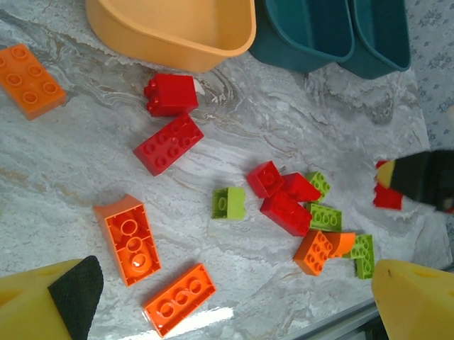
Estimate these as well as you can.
Q: How far do I shift left or right to line up with the green brick near (327, 219)?
Options: left: 127 mm | right: 127 mm
A: right: 127 mm
Q: How far is it from the fingertips to the orange rounded plastic bin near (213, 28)?
Options: 317 mm | 510 mm
A: 317 mm
Q: Is the gap between the fingertips and the orange lego near (25, 81) smaller than 100 mm?
Options: Yes | No
A: No
Q: Which side of the fingers is the lime green lego near (229, 198) on, and how far over?
A: Left: 4 mm
